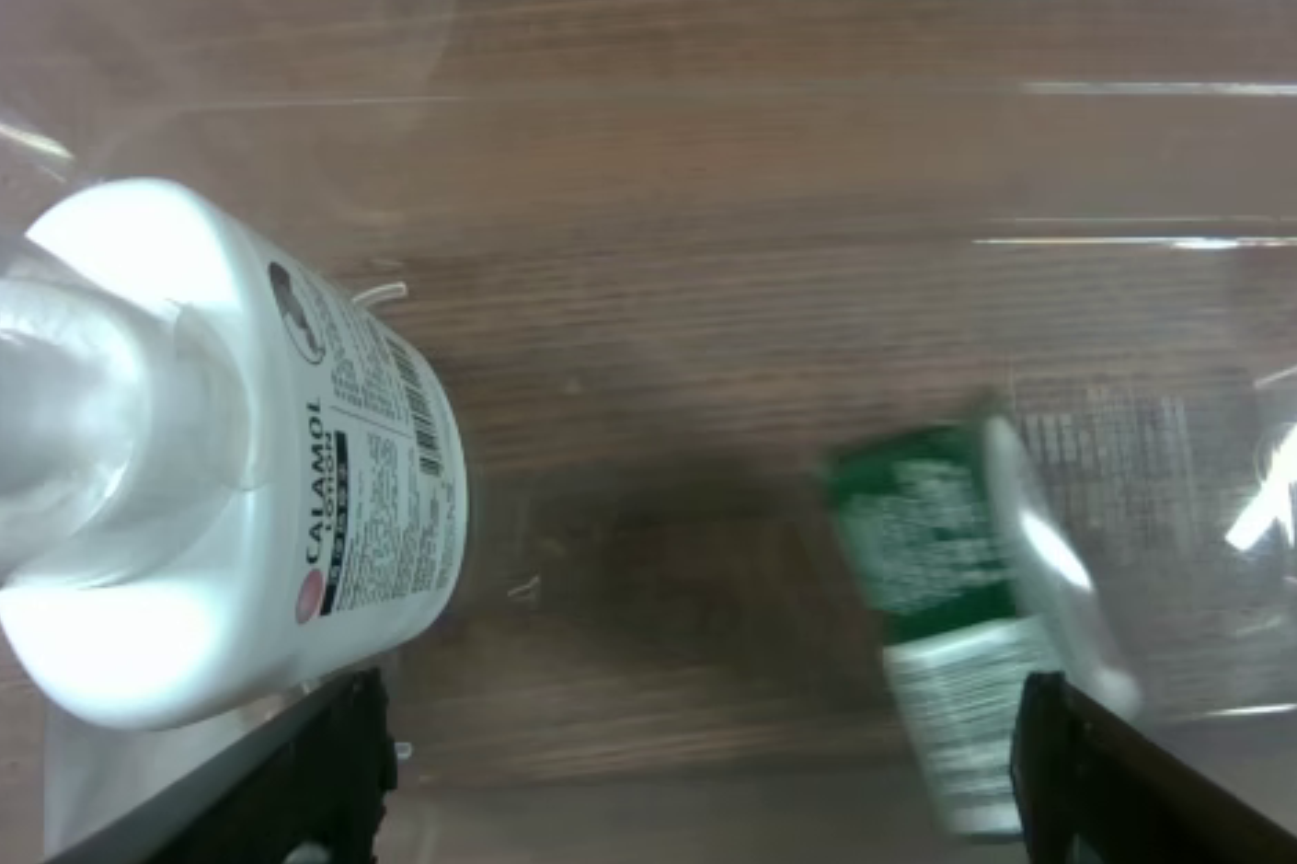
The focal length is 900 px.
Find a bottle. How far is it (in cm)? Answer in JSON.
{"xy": [144, 440], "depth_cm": 8.3}
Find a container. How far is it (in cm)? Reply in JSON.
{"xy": [790, 180], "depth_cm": 21.2}
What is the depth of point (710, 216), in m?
0.208
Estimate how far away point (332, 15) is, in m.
0.209
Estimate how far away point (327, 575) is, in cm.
10.9
